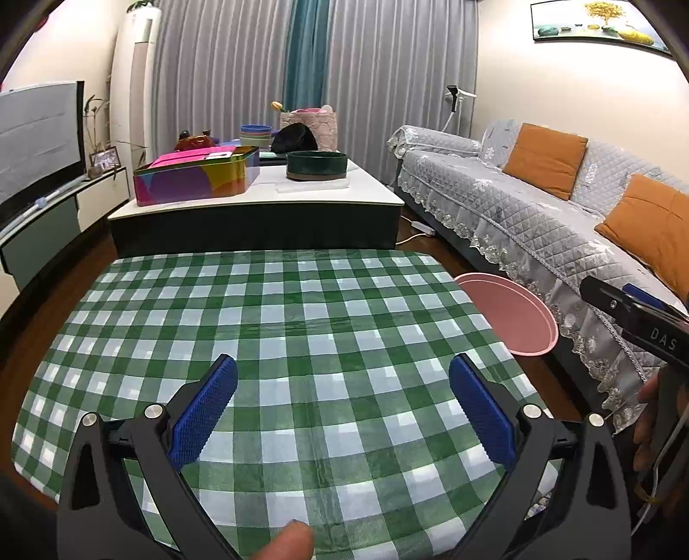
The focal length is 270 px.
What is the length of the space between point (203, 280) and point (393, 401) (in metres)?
0.334

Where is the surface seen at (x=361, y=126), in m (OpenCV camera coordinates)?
(0.138, -1.310, 1.985)

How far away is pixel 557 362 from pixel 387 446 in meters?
0.759

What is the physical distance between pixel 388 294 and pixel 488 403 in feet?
1.041

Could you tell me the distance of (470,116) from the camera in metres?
1.952

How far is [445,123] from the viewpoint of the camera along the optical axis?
1.988m

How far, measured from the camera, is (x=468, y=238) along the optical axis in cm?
103.1

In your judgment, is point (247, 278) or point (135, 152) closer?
point (247, 278)

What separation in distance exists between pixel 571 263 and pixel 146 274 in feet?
3.265

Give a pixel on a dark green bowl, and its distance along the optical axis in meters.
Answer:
[316, 166], 0.522 meters

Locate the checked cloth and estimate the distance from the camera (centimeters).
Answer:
[280, 323], 32.5 centimeters

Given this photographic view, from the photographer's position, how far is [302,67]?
5.078ft

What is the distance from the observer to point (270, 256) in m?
0.455

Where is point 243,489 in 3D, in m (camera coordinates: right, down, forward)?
(-0.082, 0.168, 0.153)

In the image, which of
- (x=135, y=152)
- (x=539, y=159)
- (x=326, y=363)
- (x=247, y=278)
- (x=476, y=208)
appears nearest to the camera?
(x=326, y=363)

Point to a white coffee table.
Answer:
(267, 194)

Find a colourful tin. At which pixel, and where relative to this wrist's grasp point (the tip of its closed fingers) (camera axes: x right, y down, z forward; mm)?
(196,174), offset (-266, -226, 265)

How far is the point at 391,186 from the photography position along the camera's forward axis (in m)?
2.271

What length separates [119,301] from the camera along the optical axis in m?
0.315

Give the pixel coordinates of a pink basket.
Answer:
(310,125)

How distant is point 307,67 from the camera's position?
1563mm

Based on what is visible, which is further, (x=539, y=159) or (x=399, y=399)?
(x=539, y=159)
